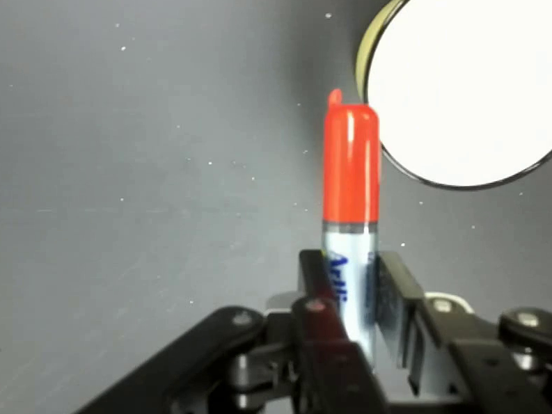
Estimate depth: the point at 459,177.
~9.3 inches
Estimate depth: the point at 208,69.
~12.3 inches
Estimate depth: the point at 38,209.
~13.7 inches
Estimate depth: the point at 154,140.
~12.9 inches
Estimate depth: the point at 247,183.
~13.2 inches
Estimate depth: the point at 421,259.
~13.8 inches
